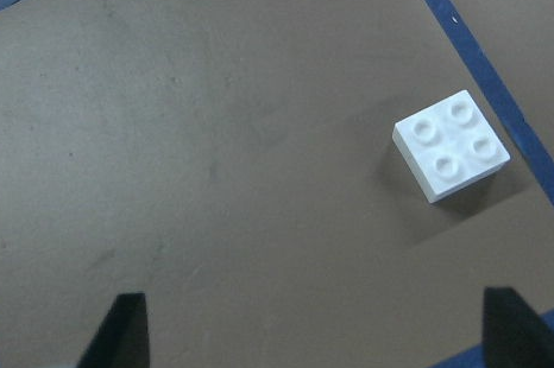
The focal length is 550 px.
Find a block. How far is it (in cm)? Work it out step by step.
Location: (449, 146)
Edges: (430, 107), (470, 183)
Size in pixels = √((470 - 430)² + (183 - 107)²) = 86 px
True size ≈ 3.2 cm
Depth = focal length × true size / size in pixels = 550 × 3.2 / 86 = 20.5 cm
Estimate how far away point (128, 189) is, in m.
0.243
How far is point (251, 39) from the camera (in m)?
0.260
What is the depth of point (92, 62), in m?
0.267
